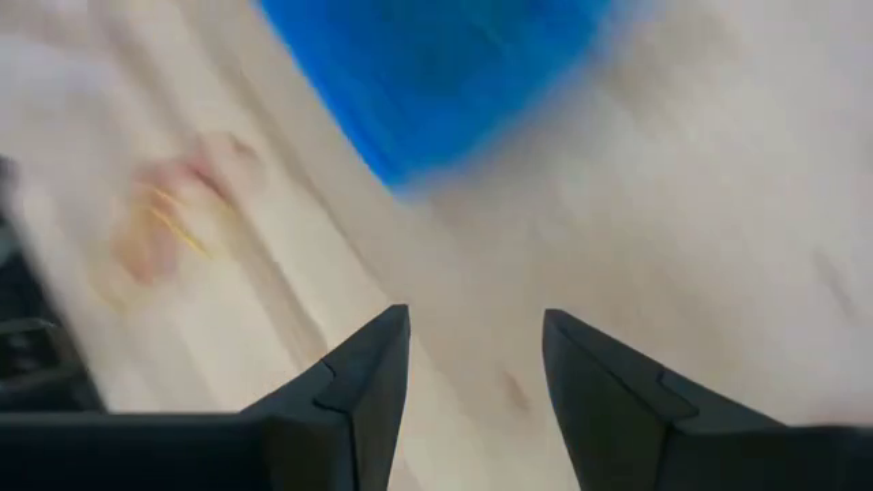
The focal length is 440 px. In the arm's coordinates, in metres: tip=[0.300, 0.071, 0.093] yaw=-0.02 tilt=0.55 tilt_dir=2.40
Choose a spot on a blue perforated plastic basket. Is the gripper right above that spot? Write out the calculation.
Blue perforated plastic basket: at (426, 68)
Spot straight below the gripper: (553, 287)
Gap right in the picture ~ -0.058 m
Gap up in the picture ~ 0.102 m
Picture right, in the arm's axes = (cos(yaw), sin(yaw)) = (cos(-0.02), sin(-0.02)) = (1.000, -0.020)
Picture up, in the arm's axes = (-sin(yaw), cos(yaw)) = (0.020, 1.000)
Move = gap right * picture right + gap up * picture up = -0.058 * (1.000, -0.020) + 0.102 * (0.020, 1.000) = (-0.056, 0.103) m
Target = tip + move = (0.300, 0.071) + (-0.056, 0.103) = (0.244, 0.174) m
Length of the move = sqrt((-0.056)**2 + 0.103**2) = 0.117 m
Lined up (within 0.02 m)? 0.117 >= 0.02, so no
